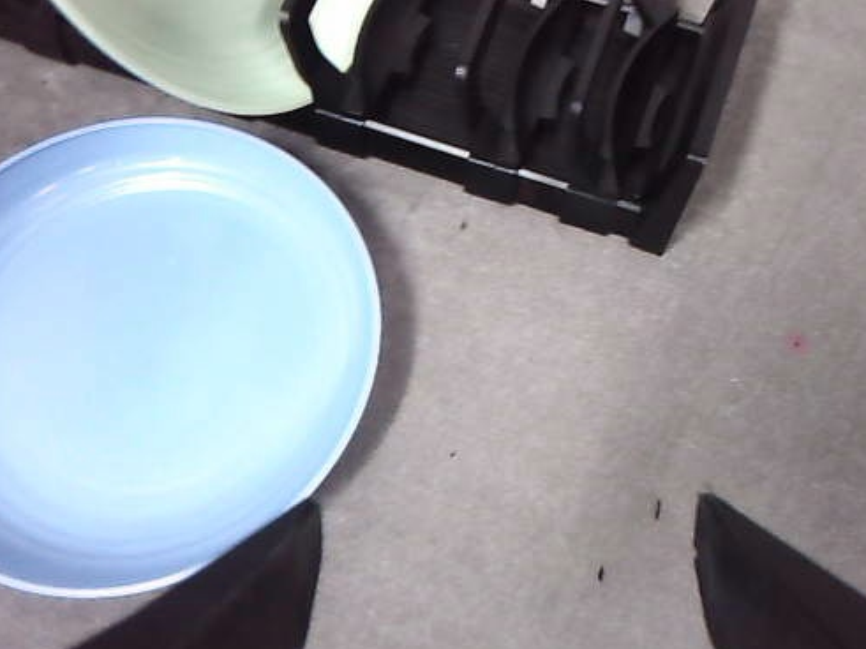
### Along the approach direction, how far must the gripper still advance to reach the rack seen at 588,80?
0.214 m

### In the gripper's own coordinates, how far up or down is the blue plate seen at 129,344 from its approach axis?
down 0.056 m

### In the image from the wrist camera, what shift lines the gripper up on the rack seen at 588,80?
right 0.031 m, up 0.052 m

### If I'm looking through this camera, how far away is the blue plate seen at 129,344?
0.340 m

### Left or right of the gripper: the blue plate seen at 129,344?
left

